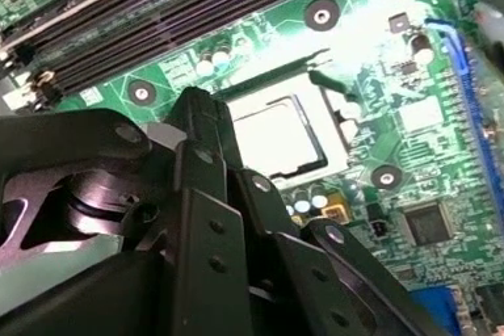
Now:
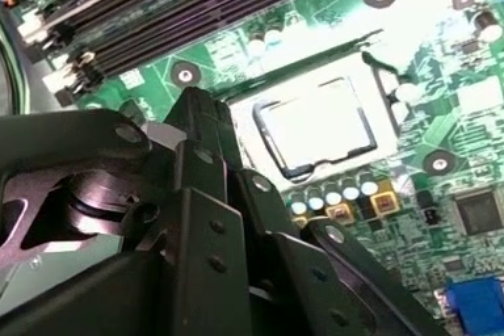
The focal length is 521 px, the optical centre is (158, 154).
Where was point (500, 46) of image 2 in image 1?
[437, 68]
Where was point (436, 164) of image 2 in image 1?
[383, 179]
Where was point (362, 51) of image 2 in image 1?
[310, 71]
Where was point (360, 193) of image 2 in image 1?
[311, 206]
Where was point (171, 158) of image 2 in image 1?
on the gripper
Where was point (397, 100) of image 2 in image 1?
[343, 118]
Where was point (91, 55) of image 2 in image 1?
[50, 74]
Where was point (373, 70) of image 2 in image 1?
[320, 89]
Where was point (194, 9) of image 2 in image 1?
[146, 31]
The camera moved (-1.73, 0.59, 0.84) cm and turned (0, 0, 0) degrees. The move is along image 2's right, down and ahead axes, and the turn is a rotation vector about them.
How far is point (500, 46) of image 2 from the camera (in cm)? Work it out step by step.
Match in image 1: (437, 68)
Lens distortion: small
Corrected for the turn = (437, 68) rotated by (0, 0, 0) degrees = (437, 68)
Disparity in x = 437 − 500 = -63 px
Pixels from centre = 437 − 158 = 279 px
Depth = (focal length × move right − pixels from centre × move ahead) / disparity = (521 × (-1.73) − 279 × 0.84) / (-63) = (-901.33 − 234.36) / (-63) = -1135.69 / (-63) = 18.0 cm
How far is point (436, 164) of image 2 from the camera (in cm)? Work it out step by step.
Match in image 1: (383, 179)
Lens distortion: small
Corrected for the turn = (383, 179) rotated by (0, 0, 0) degrees = (383, 179)
Disparity in x = 383 − 436 = -53 px
Pixels from centre = 383 − 158 = 225 px
Depth = (focal length × move right − pixels from centre × move ahead) / disparity = (521 × (-1.73) − 225 × 0.84) / (-53) = (-901.33 − 189) / (-53) = -1090.33 / (-53) = 20.6 cm
